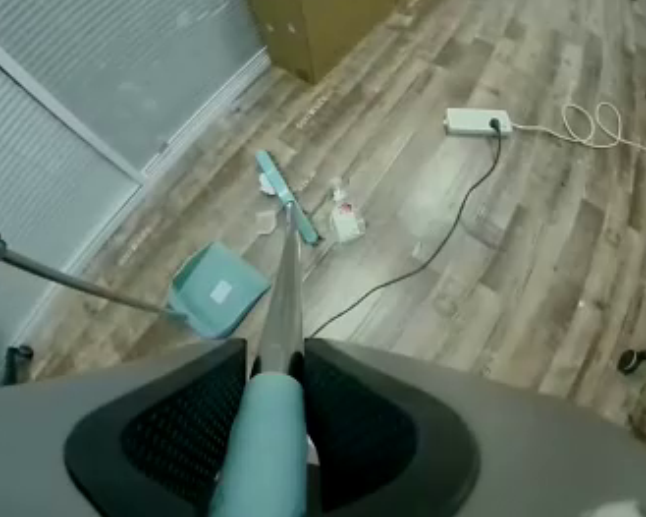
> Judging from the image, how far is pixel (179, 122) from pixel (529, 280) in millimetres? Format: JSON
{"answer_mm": 1273}
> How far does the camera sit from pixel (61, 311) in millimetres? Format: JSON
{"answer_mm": 891}
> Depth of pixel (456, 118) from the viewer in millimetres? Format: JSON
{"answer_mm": 904}
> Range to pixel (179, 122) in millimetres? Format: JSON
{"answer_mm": 949}
